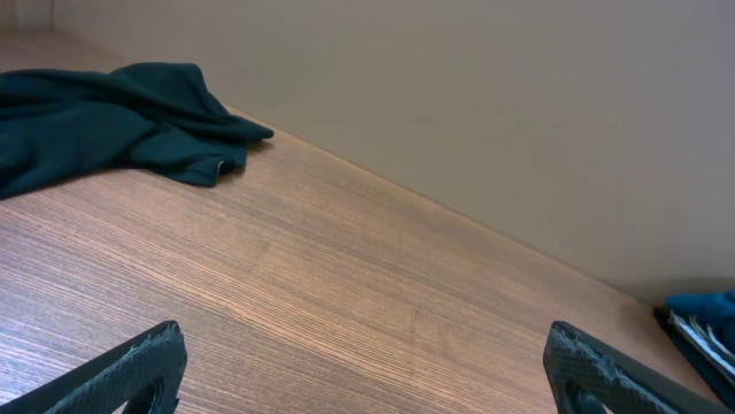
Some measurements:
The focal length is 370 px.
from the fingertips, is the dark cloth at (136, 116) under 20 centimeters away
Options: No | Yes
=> No
